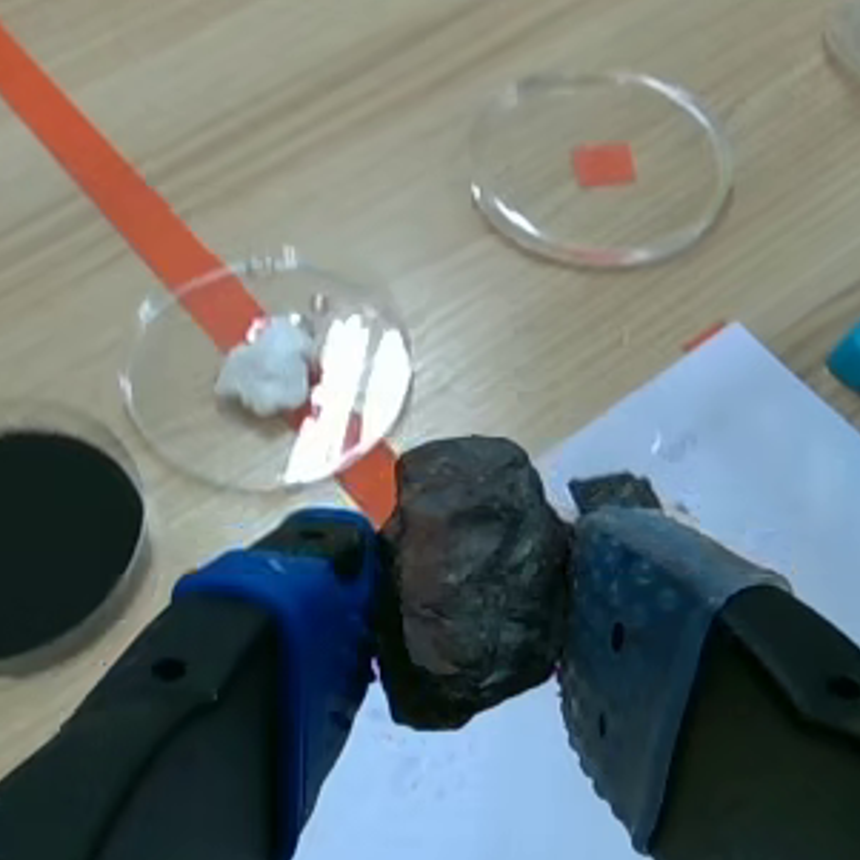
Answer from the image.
Query: Tell me how wide the brownish-grey mineral at pixel <478, 544> is.
A: 1.1 centimeters B: 2.4 centimeters
Result: B
Query: How long is the brownish-grey mineral at pixel <478, 544> at its longest point?
A: 6.4 centimeters B: 20.2 centimeters C: 11.4 centimeters D: 3.6 centimeters
Result: D
